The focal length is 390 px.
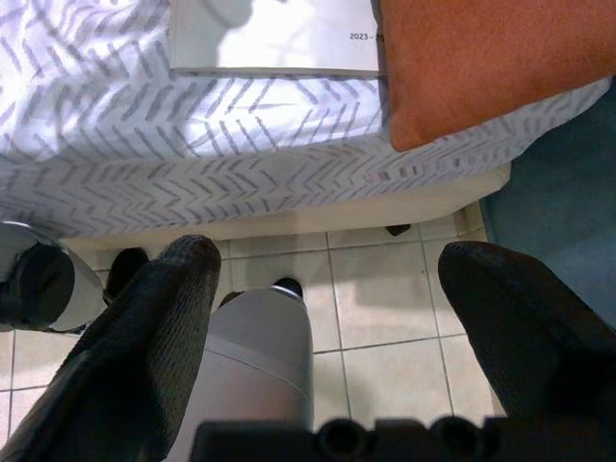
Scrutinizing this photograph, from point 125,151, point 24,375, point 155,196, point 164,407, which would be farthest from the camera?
point 24,375

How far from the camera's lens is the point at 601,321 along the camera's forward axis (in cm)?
6.2

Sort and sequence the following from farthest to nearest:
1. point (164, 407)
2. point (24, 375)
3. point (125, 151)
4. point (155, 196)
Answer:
point (24, 375)
point (155, 196)
point (125, 151)
point (164, 407)

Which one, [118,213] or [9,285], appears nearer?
[9,285]

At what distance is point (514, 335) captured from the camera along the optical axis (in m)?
0.072

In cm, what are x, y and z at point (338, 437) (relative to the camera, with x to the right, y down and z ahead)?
(0.4, 2.9, 5.3)

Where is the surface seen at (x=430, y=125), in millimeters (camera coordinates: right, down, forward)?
(83, -69, 264)

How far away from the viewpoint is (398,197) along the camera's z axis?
0.513 meters

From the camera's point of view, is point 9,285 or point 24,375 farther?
point 24,375

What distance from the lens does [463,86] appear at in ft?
0.797

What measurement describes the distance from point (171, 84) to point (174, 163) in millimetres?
63

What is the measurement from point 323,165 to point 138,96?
0.166 metres

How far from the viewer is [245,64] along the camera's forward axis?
304 mm

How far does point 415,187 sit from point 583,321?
16.69 inches

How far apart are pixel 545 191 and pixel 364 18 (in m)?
0.408

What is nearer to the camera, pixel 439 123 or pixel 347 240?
pixel 439 123

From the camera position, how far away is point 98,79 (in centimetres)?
29.5

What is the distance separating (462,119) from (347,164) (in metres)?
0.134

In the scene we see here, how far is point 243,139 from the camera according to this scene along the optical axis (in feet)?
1.042

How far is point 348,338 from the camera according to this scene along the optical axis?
2.383ft

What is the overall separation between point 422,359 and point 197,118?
0.620 m

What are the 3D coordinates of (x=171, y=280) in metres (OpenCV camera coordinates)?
(-0.026, 0.010, 0.072)

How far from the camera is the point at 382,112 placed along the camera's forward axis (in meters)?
0.323
